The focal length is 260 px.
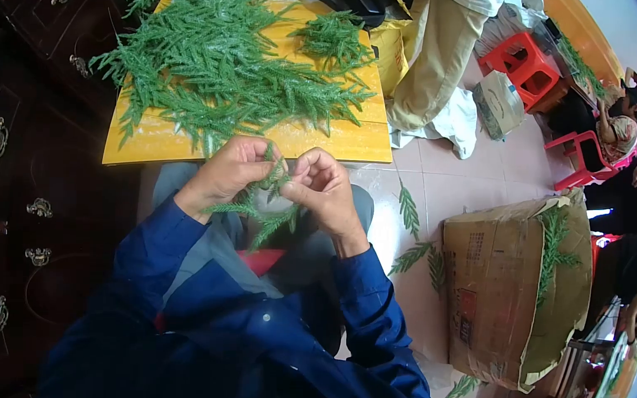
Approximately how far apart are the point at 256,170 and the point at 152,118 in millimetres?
319

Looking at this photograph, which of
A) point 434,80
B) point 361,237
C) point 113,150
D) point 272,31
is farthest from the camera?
point 434,80

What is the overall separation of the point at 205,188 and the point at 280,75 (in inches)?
10.54

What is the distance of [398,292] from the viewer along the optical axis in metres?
0.968

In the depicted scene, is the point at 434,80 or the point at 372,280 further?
the point at 434,80

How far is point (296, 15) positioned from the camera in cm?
52.8

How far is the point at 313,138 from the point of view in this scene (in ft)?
1.533

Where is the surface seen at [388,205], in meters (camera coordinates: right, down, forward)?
(0.286, 0.024, 1.023)

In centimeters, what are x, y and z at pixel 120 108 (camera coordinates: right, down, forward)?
(-42.4, -20.2, 40.9)

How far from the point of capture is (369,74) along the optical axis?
522 millimetres

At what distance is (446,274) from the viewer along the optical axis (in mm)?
1001

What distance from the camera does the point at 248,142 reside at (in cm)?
31.1

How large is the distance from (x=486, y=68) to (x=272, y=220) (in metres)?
1.772

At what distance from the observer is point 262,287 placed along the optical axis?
450 millimetres

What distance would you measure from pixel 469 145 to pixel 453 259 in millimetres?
580

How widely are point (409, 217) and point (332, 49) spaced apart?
0.762 metres

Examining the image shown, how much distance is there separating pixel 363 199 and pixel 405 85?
677mm

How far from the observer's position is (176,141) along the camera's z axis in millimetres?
422

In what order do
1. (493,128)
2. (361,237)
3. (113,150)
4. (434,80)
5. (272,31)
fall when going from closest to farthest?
(361,237), (113,150), (272,31), (434,80), (493,128)

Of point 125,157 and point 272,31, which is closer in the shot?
point 125,157

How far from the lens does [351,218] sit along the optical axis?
0.337 meters

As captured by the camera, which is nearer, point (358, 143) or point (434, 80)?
point (358, 143)

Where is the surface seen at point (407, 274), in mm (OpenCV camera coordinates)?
(374, 310, 989)
